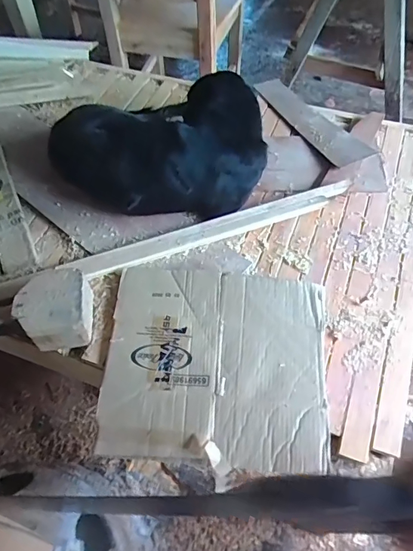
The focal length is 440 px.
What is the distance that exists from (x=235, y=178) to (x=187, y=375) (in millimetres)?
417

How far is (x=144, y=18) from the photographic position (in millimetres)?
1474

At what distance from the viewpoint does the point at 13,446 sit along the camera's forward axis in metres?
1.11

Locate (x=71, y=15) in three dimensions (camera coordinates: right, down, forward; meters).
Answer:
(-0.744, -1.434, 2.415)

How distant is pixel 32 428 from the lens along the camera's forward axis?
1.15 m

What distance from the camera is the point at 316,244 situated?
36.45 inches

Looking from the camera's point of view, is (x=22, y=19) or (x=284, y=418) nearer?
(x=284, y=418)

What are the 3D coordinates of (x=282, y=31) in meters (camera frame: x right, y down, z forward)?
(0.441, -1.409, 2.531)

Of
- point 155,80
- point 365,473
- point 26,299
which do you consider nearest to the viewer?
point 365,473

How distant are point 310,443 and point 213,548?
1.595ft

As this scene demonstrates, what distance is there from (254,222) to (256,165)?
0.12 meters

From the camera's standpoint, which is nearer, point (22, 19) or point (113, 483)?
point (113, 483)

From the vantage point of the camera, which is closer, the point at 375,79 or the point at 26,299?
the point at 26,299

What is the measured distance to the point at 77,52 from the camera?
4.424 ft

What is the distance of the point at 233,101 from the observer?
91.7 cm

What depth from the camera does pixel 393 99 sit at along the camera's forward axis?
1.62 metres

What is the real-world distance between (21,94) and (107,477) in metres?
1.06

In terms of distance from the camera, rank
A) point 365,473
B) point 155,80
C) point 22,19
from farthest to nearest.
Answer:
point 22,19, point 155,80, point 365,473

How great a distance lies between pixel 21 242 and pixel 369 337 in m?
0.72

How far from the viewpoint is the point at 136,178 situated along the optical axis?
34.04 inches

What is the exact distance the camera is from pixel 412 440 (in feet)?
3.67

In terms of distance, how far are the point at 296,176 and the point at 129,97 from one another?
22.58 inches

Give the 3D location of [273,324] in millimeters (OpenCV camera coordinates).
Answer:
(121, 90, 798)
